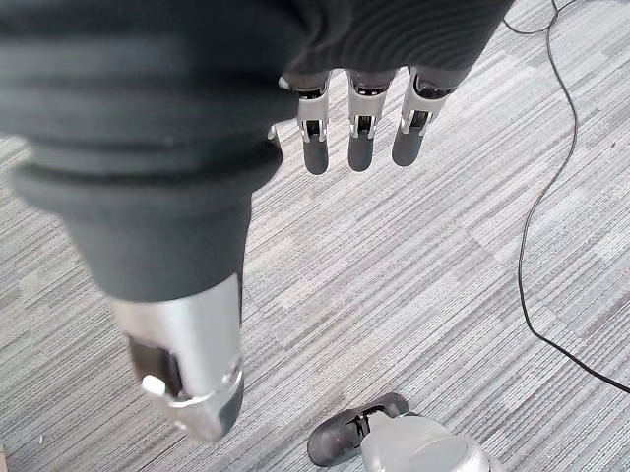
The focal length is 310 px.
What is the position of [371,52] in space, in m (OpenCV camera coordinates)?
(0.018, -0.051, 0.080)

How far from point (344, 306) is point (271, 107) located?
0.56 meters

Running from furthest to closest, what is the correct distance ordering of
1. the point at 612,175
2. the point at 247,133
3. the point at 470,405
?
1. the point at 612,175
2. the point at 470,405
3. the point at 247,133

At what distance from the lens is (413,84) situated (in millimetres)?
121

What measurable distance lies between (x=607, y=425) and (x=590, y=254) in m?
0.30

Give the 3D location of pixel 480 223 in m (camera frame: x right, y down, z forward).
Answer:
(0.365, -0.056, 0.631)

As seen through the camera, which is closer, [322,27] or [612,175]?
[322,27]

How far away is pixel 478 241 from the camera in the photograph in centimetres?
61.9

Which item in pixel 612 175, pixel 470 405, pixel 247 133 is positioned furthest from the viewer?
pixel 612 175

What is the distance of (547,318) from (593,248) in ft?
0.58

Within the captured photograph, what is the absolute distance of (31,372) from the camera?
60.2 cm

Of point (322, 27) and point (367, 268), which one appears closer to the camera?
point (322, 27)

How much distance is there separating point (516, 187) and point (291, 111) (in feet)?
2.45

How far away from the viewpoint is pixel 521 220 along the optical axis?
0.63 metres

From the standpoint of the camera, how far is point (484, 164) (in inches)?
26.67

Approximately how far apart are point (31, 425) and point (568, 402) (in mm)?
947

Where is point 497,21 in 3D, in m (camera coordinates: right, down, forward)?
(0.049, -0.057, 0.076)

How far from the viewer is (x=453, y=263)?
60.8 cm

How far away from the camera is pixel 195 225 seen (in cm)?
6.0

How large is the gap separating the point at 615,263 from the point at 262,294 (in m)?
0.68

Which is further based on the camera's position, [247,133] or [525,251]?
[525,251]

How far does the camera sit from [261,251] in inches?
25.83

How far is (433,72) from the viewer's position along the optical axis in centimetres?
10.4
